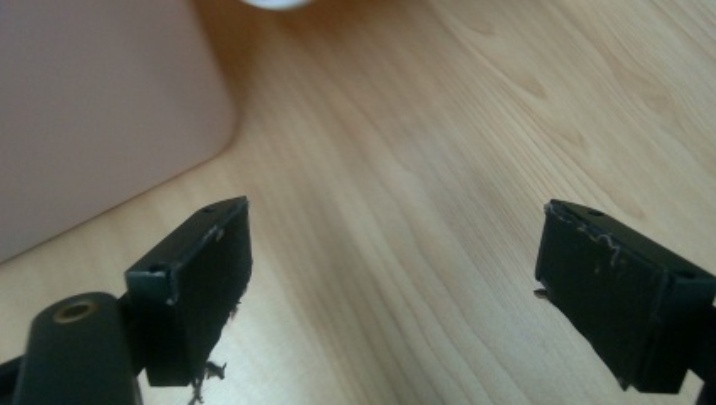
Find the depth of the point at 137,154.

I'd estimate 14.4 centimeters.

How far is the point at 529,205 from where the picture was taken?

About 18.8 centimeters.

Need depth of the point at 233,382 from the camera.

Looks like 15.6 centimeters.

